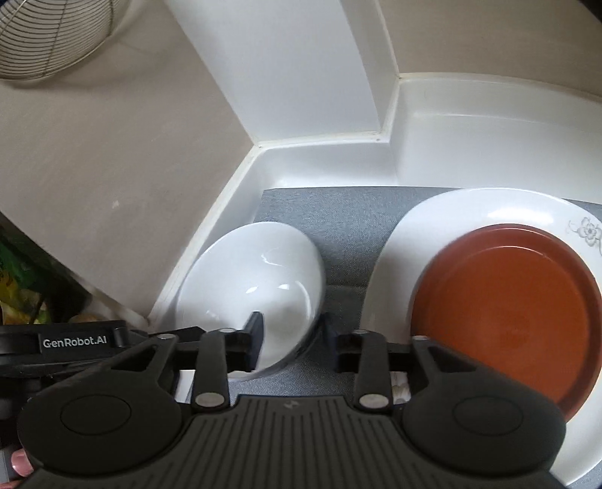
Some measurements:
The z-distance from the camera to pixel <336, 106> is 224 millimetres.
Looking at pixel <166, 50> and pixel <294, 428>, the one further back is pixel <166, 50>.
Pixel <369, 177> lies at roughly 261 millimetres from the camera.
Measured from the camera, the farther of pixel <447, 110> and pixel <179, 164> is pixel <447, 110>.
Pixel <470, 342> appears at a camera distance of 146 millimetres.
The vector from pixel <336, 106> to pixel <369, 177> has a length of 77 millimetres.
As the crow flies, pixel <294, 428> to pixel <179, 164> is 226 millimetres.
